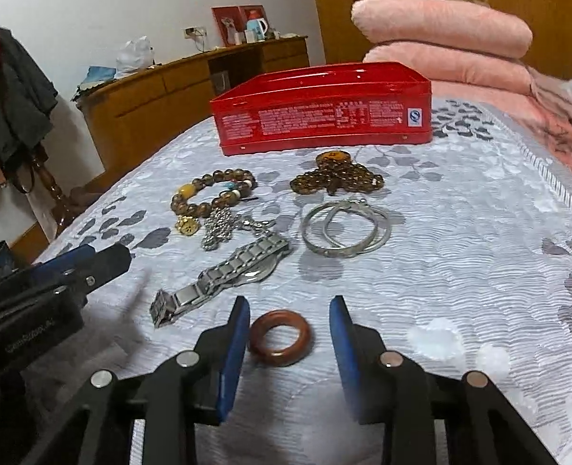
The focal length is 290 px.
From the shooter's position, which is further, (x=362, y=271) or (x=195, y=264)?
(x=195, y=264)

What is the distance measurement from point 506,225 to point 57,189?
5.755 ft

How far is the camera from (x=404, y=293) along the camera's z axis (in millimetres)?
138

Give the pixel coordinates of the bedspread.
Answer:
(455,255)

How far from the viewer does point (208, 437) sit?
92 millimetres

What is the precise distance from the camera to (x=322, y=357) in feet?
0.386

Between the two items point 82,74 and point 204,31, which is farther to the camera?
point 204,31

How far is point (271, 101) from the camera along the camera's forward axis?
0.937ft

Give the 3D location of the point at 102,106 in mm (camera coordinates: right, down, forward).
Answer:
(-1032, -709, 1285)

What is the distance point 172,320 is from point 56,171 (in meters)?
1.934

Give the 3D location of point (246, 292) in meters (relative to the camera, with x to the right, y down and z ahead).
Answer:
(-0.022, 0.033, 0.158)

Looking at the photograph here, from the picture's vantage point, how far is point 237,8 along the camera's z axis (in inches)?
87.26

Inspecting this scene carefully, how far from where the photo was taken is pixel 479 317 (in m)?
0.113

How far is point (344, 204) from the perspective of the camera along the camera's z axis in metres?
0.209

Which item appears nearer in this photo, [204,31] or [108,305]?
[108,305]

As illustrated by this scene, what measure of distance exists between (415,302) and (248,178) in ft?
0.585

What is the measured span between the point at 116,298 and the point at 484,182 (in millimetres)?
296

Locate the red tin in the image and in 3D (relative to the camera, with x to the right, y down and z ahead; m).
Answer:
(322, 116), at (0.038, -0.121, 0.285)

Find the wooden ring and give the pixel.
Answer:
(280, 337)

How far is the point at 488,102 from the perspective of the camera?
2.050ft
